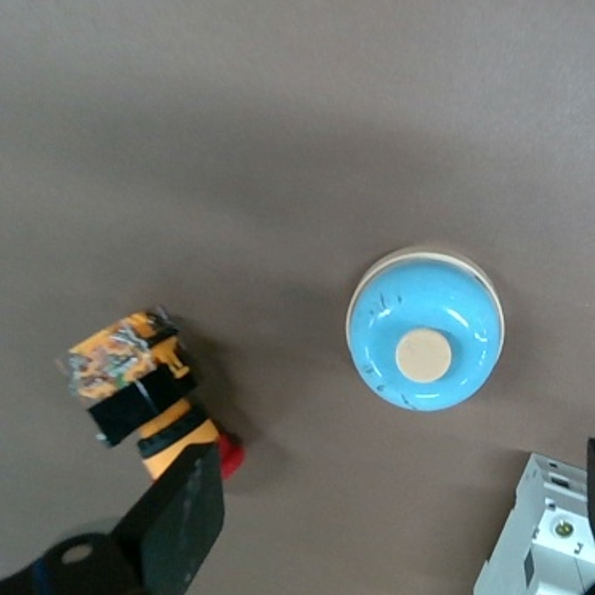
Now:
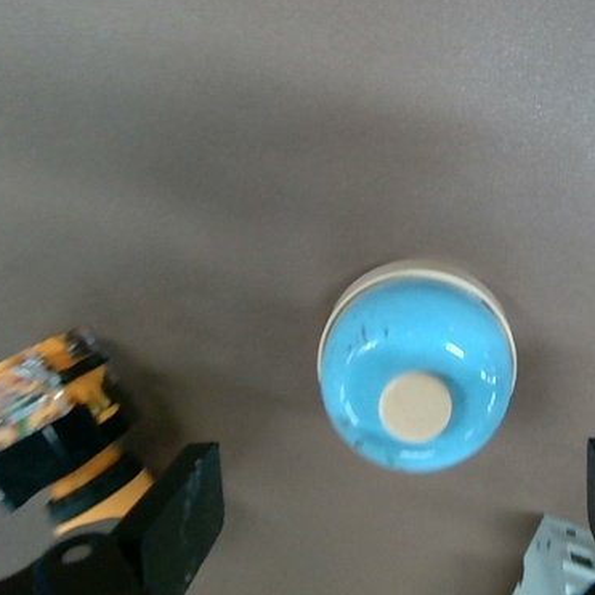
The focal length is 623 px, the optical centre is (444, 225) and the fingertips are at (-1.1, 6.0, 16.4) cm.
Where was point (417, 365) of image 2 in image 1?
[424, 324]
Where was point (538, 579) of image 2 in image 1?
[526, 500]
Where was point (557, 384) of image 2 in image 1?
[538, 343]
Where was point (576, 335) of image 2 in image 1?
[552, 303]
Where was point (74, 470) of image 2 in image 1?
[158, 415]
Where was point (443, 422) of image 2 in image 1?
[445, 367]
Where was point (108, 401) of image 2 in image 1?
[180, 364]
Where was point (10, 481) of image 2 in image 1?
[110, 423]
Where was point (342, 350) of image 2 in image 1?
[366, 315]
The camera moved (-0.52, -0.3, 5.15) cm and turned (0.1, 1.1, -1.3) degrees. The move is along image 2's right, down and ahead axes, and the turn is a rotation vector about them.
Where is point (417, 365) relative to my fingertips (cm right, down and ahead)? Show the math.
In image 1: (424, 324)
Lens distortion: small
Corrected for the turn = (424, 324) rotated by (-0.1, -1.1, 1.3) degrees = (410, 325)
Shift in y = 325 − 365 = -40 px
Pixels from centre = 325 − 225 = 100 px
Depth = (focal length × move down − pixels from centre × move ahead) ÷ shift = (623 × (-0.3) − 100 × 5.15) ÷ (-40) = (-186.9 − 515) ÷ (-40) = -701.9 ÷ (-40) = 17.5 cm
Right of the camera = (x − centre x) × depth ÷ focal length = (417 − 444) × 17.5 ÷ 623 = -0.8 cm
Down from the camera = (y − centre y) × depth ÷ focal length = (365 − 225) × 17.5 ÷ 623 = 3.9 cm
From the fingertips = (right, down, depth) − fingertips = (-0.8, 3.9, 17.5) − (-1.1, 6.0, 16.4) = (0.3, -2.1, 1.1) cm
Between the fingers? no
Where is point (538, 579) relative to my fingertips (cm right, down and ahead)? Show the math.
In image 1: (526, 500)
Lens distortion: small
Corrected for the turn = (526, 500) rotated by (-0.1, -1.1, 1.3) degrees = (508, 502)
Shift in y = 502 − 579 = -77 px
Pixels from centre = 502 − 225 = 277 px
Depth = (focal length × move down − pixels from centre × move ahead) ÷ shift = (623 × (-0.3) − 277 × 5.15) ÷ (-77) = (-186.9 − 1426.55) ÷ (-77) = -1613.45 ÷ (-77) = 21.0 cm
Right of the camera ≈ 3.2 cm
Down from the camera ≈ 12.1 cm
From the fingertips = (right, down, depth) − fingertips = (3.2, 12.1, 21.0) − (-1.1, 6.0, 16.4) = (4.3, 6.1, 4.6) cm
Between the fingers? no
